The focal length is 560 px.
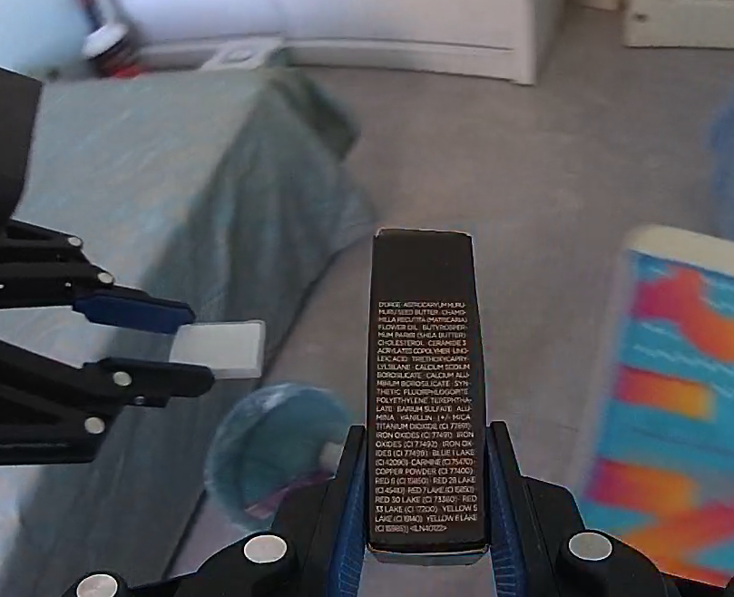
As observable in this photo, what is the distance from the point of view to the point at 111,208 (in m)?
0.880

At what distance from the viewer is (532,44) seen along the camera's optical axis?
1.409 m

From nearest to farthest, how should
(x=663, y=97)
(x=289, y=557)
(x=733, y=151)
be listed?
(x=289, y=557)
(x=733, y=151)
(x=663, y=97)

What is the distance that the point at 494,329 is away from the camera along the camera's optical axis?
1.108 meters

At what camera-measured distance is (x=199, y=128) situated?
94.0 cm

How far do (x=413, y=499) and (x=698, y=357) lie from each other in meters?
0.191

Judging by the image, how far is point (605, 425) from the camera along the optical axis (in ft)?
0.732

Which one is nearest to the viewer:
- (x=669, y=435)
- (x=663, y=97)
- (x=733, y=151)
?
(x=669, y=435)

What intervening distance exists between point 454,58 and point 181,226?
1.076 m

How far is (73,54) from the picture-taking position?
6.326 feet

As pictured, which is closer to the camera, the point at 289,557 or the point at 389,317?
the point at 289,557

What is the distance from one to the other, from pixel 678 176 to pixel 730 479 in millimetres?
1250

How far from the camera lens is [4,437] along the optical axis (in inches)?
6.07

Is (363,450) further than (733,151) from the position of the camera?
No

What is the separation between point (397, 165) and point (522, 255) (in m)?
0.432

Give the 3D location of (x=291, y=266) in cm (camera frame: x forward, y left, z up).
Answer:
(113.6, 15.5, 6.6)

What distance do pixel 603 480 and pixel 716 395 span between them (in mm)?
68

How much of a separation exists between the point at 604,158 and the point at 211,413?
1097 mm

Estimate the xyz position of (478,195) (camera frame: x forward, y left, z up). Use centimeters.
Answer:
(131.1, -26.6, 24.9)

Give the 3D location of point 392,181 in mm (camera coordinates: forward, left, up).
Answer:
(1397, -62, 296)

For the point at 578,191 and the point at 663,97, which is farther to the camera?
the point at 663,97

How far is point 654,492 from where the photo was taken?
0.201m

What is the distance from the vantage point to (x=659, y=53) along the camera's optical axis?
149.2 cm
